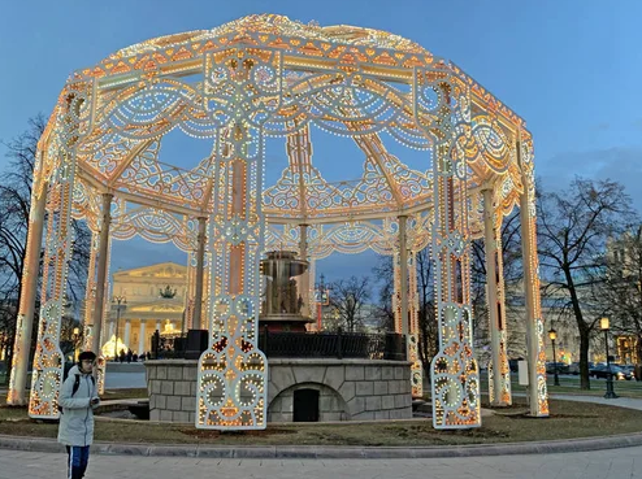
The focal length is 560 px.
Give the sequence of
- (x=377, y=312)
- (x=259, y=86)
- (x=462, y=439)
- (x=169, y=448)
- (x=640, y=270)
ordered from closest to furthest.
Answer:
(x=169, y=448)
(x=462, y=439)
(x=259, y=86)
(x=640, y=270)
(x=377, y=312)

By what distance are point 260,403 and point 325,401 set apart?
240 cm

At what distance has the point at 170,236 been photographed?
1988 cm

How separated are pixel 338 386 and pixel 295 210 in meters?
10.1

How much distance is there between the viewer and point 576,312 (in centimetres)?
2608

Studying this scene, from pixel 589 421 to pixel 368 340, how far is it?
16.6ft

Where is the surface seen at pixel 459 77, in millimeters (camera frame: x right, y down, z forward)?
(2872, -3373, 11768)

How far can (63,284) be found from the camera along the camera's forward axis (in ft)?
38.0

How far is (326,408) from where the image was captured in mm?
11420

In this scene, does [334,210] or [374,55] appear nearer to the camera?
[374,55]

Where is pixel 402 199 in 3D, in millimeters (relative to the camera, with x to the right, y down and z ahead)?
(2757, -1366, 19071)

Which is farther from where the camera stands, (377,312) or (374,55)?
(377,312)

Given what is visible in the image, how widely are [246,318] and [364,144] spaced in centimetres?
936

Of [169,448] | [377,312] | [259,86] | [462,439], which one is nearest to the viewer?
[169,448]

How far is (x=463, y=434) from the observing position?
9.62m

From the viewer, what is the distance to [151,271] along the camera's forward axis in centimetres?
6566

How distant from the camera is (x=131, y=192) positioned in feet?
59.0

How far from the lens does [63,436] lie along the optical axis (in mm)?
5429

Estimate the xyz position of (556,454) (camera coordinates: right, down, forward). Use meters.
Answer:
(3.54, 3.24, 8.37)

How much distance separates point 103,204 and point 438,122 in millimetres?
11003

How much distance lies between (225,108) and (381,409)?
705cm

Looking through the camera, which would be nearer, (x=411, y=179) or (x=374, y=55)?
(x=374, y=55)

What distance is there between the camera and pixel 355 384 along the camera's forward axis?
1152 cm
